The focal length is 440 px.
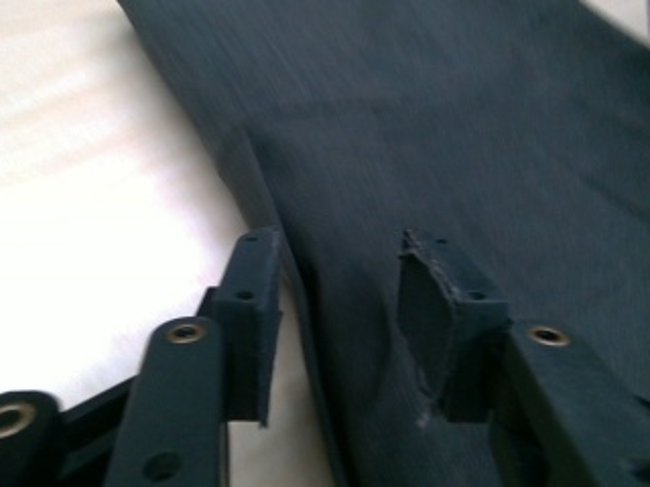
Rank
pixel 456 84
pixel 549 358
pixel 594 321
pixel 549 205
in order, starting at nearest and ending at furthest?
pixel 549 358 < pixel 594 321 < pixel 549 205 < pixel 456 84

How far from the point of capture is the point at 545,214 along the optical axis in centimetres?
15.4

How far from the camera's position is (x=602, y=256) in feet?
0.473

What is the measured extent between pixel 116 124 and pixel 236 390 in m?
0.140

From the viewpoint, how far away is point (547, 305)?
0.411 feet

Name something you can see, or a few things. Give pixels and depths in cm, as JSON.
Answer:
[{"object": "skirt", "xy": [502, 130], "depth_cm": 17.5}]

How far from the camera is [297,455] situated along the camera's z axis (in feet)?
0.403

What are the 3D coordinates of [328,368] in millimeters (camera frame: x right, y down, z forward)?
(1, 29, 102)

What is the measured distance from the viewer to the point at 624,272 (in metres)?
0.141

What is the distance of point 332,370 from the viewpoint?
3.99 inches

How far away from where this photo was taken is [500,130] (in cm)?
17.5

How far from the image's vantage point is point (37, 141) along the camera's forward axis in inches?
6.38

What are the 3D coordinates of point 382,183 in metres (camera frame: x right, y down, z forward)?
(0.018, -0.019, 0.139)

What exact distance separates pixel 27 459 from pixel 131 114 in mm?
157

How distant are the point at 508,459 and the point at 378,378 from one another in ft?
0.106

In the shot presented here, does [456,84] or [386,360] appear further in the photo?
[456,84]

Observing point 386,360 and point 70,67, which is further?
point 70,67

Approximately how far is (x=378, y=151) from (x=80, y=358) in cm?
11.3
